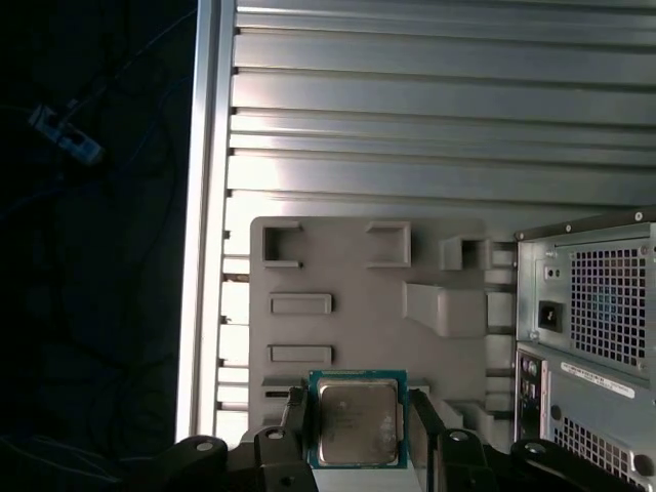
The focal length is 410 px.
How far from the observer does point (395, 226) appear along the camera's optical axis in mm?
340

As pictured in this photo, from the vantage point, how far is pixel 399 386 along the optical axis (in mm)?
155

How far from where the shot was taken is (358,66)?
1.286 ft

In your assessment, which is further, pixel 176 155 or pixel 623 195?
pixel 176 155

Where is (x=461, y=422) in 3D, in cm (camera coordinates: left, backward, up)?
(-11.1, -33.5, -14.2)

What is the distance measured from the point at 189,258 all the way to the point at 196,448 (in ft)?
0.970

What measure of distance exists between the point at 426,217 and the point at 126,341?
1.120 metres

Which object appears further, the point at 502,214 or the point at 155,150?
the point at 155,150

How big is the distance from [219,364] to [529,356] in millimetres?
277

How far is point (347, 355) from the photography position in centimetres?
37.2

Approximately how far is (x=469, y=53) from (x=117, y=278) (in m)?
1.156

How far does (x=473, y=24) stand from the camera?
39.5cm

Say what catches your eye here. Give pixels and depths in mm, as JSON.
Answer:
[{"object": "cpu", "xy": [355, 420], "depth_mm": 150}, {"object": "desk", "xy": [431, 101], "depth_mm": 391}, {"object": "fixture plate", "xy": [359, 298], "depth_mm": 374}]

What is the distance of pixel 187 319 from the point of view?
37.7cm

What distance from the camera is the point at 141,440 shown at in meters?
1.202

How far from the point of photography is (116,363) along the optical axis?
3.943 feet

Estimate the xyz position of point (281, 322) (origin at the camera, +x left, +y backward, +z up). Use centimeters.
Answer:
(4.3, -37.1, -6.5)

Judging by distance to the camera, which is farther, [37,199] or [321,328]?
[37,199]
